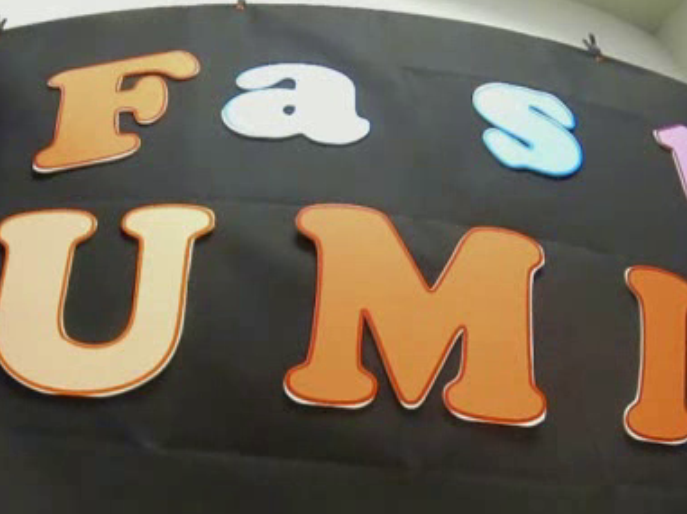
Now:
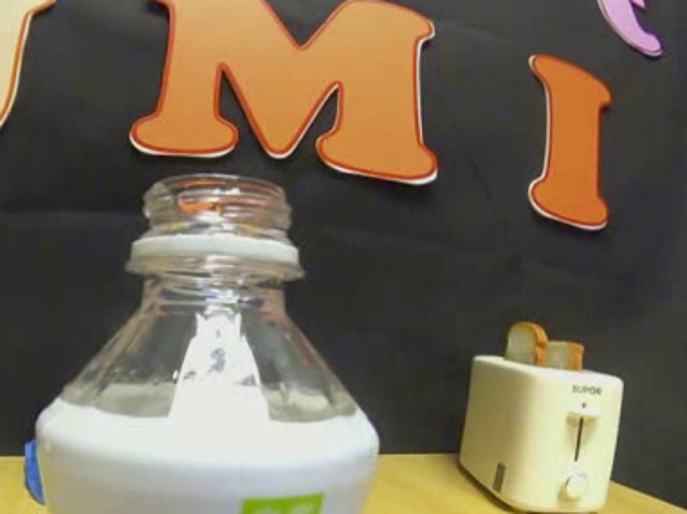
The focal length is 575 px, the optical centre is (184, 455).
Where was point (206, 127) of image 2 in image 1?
[350, 377]
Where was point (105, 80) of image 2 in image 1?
[258, 315]
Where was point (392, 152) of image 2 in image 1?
[508, 396]
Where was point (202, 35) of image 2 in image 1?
[346, 276]
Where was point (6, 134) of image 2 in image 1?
[172, 370]
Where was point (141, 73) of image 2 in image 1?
[292, 314]
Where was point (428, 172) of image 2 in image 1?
[538, 413]
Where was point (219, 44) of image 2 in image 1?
[360, 287]
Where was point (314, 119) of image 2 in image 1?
[442, 367]
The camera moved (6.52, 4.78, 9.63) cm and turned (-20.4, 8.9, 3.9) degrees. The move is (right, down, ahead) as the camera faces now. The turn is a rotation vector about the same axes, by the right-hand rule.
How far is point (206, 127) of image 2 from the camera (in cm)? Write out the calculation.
In image 1: (350, 377)
Lens distortion: too large to triangulate
Estimated depth ≈ 55.8 cm
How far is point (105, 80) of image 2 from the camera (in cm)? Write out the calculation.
In image 1: (258, 315)
Lens distortion: too large to triangulate
Estimated depth ≈ 52.5 cm
